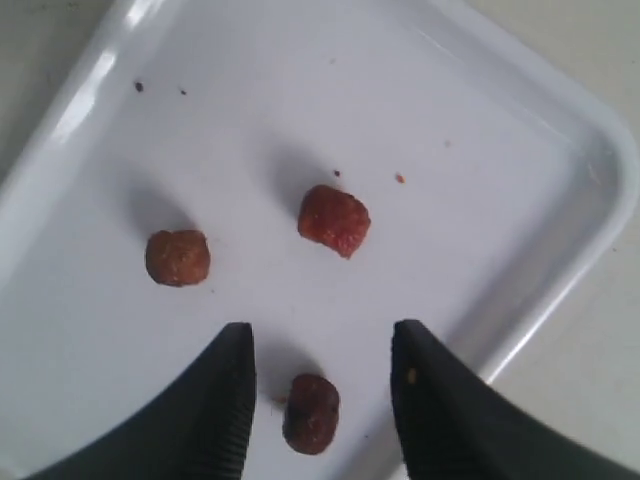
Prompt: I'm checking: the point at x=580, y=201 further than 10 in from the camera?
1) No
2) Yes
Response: 1

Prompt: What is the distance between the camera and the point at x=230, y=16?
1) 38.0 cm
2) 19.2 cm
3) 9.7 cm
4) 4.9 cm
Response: 2

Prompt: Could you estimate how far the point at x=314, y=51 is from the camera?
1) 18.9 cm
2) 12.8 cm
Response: 1

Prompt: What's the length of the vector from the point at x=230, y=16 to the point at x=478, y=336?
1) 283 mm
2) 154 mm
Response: 2

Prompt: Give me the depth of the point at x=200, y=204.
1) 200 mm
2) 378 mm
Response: 1

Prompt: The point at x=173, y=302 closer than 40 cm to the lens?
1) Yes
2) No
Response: 1

